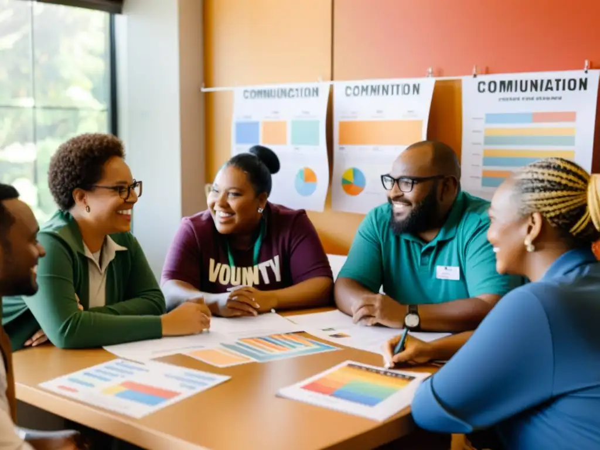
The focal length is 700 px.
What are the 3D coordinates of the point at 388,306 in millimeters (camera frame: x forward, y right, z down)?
(2234, 284, 262)

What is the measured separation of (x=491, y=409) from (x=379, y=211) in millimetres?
1295

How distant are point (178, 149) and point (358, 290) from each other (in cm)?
185

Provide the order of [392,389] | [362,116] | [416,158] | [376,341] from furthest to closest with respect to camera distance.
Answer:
1. [362,116]
2. [416,158]
3. [376,341]
4. [392,389]

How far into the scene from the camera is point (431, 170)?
2537mm

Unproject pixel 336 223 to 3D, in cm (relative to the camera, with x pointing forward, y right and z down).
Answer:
(353, 19, -1)

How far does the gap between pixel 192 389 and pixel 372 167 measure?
1907 mm

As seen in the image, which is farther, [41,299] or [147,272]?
[147,272]

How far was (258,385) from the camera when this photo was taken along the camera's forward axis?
1.68 meters

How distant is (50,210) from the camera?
12.9ft

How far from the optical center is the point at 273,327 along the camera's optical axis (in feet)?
7.36

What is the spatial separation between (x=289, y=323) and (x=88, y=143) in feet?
2.82

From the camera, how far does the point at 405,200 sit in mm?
2518

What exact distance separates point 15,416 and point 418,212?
1485 mm

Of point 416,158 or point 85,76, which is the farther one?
point 85,76

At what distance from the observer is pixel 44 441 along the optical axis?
163cm

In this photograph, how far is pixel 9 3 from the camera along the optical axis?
12.0 ft

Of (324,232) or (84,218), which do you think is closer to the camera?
(84,218)

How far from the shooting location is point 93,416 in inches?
59.0

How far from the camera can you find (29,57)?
379 centimetres

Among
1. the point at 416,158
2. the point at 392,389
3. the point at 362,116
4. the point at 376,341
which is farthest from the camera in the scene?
the point at 362,116

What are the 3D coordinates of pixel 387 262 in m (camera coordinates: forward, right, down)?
(2.59, 0.32, 0.14)

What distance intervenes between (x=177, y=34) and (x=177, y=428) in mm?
2916
